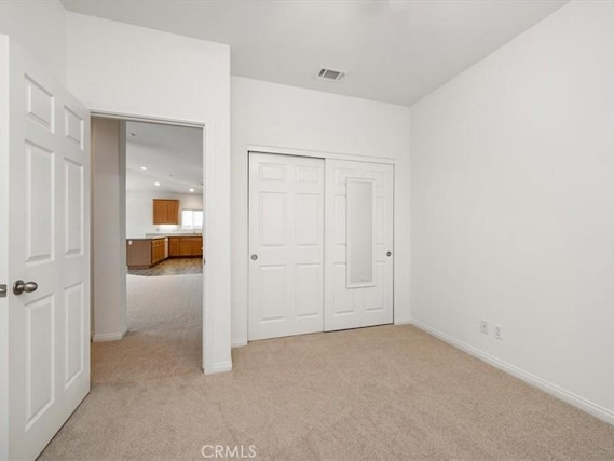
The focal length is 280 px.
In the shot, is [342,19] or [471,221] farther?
[471,221]

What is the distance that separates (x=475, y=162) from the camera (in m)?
2.72

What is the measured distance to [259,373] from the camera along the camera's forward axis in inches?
94.3

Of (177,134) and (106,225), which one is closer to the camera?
(106,225)

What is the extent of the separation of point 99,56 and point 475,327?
399 centimetres

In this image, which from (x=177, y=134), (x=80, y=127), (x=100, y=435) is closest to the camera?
(x=100, y=435)

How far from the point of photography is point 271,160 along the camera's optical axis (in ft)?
10.3

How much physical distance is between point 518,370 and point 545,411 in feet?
1.53

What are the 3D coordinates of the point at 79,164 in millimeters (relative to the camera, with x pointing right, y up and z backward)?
(-1533, 444, -1951)

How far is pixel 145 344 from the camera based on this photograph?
3048 mm

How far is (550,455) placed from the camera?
1.48 metres

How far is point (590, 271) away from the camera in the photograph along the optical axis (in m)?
1.84

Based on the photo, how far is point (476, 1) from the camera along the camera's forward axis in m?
1.95

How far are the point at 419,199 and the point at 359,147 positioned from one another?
990 millimetres

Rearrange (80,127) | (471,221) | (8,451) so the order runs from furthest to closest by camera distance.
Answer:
(471,221) > (80,127) > (8,451)

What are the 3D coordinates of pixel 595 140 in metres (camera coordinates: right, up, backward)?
(1.92, 0.60, -1.82)

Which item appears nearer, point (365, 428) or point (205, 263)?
point (365, 428)

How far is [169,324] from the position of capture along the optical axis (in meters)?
3.74

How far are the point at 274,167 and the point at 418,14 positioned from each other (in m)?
1.85

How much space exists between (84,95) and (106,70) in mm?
255

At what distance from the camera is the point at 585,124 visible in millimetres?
1869

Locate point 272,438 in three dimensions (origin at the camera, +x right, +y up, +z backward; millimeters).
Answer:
(-196, -1202, -1635)

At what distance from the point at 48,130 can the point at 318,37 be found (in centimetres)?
203
